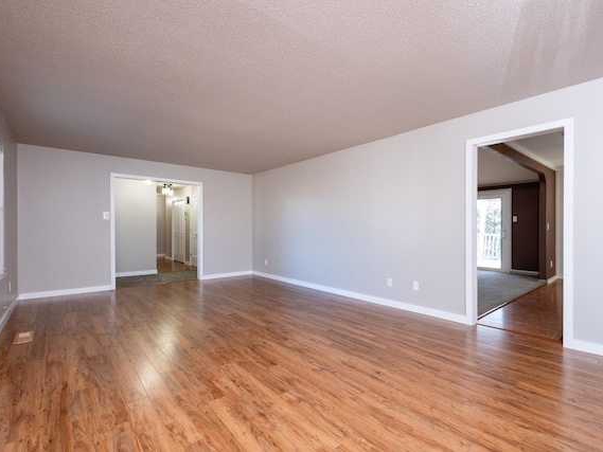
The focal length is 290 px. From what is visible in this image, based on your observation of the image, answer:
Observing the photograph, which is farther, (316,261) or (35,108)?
(316,261)

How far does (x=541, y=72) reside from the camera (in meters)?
2.50

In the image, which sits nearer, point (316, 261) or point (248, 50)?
point (248, 50)

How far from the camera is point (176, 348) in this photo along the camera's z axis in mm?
2777

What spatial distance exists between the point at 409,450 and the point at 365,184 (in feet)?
12.0

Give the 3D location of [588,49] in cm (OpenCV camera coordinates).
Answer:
(212, -131, 217)

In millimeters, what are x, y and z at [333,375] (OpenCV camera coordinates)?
(250, 1181, 2305)

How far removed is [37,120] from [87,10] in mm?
2626

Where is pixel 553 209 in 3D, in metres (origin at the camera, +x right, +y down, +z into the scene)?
(5.82, -0.39, 6.78)

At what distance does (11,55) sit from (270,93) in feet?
6.67

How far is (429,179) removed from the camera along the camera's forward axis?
3852 mm

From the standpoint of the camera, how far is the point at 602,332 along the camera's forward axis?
2645 millimetres

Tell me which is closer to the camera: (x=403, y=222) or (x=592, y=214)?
(x=592, y=214)

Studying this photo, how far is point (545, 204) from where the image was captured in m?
6.43

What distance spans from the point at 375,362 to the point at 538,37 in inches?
107

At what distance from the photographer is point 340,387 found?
2.12m

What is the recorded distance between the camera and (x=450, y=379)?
7.33ft

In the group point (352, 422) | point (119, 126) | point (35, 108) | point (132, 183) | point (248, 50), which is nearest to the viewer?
point (352, 422)

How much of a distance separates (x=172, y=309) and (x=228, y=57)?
11.0 feet

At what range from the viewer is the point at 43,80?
8.53 feet

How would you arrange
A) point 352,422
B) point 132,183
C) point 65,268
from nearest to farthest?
point 352,422 < point 65,268 < point 132,183

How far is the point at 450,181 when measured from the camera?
3643mm

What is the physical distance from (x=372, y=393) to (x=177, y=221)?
900cm
